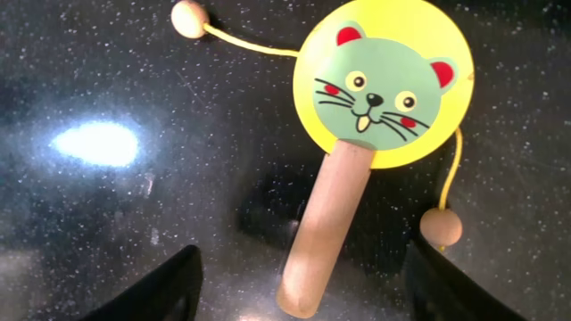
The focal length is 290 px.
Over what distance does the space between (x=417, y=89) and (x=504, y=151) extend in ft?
0.117

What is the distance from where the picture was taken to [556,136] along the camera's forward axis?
0.084 metres

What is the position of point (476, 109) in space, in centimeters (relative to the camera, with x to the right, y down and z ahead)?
(5.8, -1.6, 8.7)

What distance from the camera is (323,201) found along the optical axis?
0.087 metres

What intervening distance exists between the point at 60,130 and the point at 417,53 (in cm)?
13.7

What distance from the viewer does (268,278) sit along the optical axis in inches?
4.42

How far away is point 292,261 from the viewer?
0.303 feet

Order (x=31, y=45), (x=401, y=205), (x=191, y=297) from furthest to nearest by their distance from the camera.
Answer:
(x=31, y=45) → (x=401, y=205) → (x=191, y=297)

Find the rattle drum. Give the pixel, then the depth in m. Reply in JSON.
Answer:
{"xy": [378, 89], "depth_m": 0.081}

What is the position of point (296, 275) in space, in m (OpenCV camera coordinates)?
(0.004, 0.035, 0.091)

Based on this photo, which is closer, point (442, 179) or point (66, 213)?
point (442, 179)

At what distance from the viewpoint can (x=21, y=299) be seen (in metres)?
0.144

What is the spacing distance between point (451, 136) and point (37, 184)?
16.8 cm

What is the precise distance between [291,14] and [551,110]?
8.2 centimetres

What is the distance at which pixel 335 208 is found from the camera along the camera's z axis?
86mm

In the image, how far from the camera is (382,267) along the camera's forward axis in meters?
0.102

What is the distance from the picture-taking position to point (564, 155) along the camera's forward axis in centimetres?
8.4

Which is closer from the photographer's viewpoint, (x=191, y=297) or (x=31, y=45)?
(x=191, y=297)
